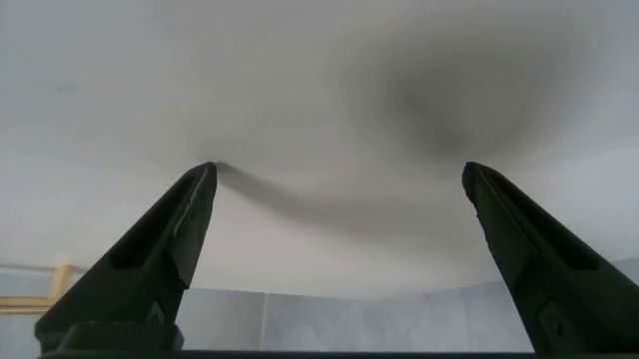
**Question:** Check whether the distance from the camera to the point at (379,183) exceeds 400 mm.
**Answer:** no

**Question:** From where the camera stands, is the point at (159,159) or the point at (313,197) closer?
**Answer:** point at (159,159)

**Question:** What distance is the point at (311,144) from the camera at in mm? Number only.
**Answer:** 140

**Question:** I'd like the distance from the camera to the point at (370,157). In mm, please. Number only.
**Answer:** 152

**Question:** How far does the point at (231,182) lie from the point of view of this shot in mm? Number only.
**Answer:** 169

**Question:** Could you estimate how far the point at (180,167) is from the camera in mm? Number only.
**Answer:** 151

